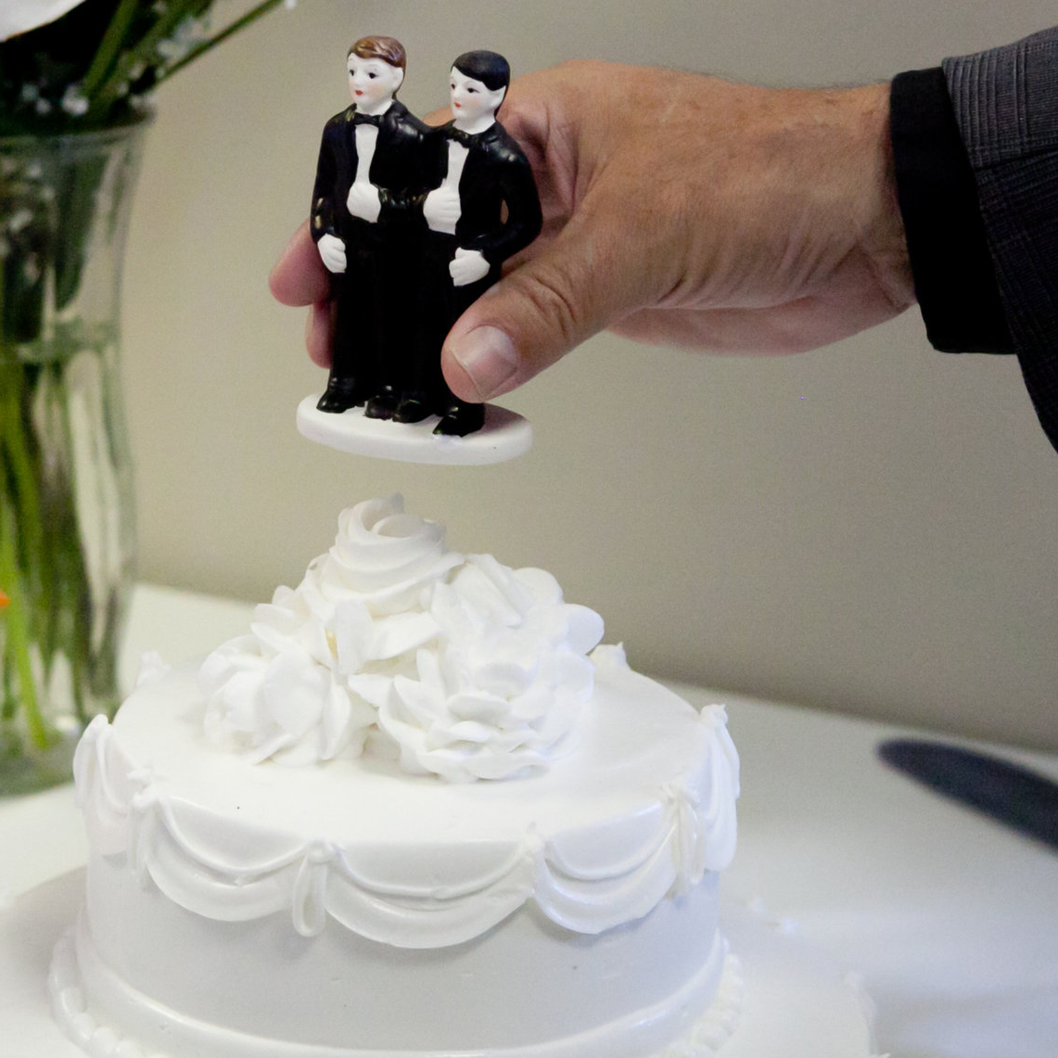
Operator: Looking at this photo, what's the depth of the cake topper figurine at pixel <413, 257>?
Robot: 74.8 centimeters.
Operator: How far away from the viewer does the spot at <229, 878> sit?
Robot: 69.4 centimeters.
Operator: What's the straight distance from the figurine with brown hair at pixel <371, 235> over to the cake topper figurine at pixel <413, 257>?
Robot: 1.3 centimeters.
Operator: Measure how much further back the glass vase at pixel <8, 451> is relative to the groom figurine in tuxedo at pixel <467, 223>.
Robot: 20.3 centimeters.
